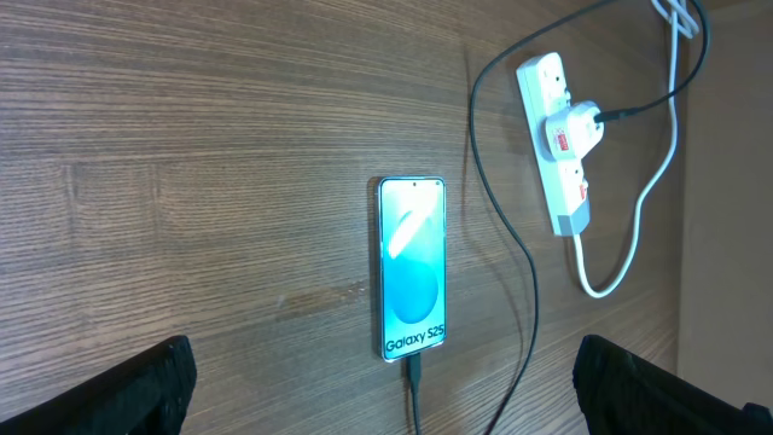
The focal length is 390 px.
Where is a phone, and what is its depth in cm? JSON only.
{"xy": [412, 195], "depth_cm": 31.9}
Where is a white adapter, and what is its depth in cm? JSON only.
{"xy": [568, 133], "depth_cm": 38.6}
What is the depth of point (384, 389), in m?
0.322
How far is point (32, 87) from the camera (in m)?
0.182
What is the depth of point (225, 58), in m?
0.234
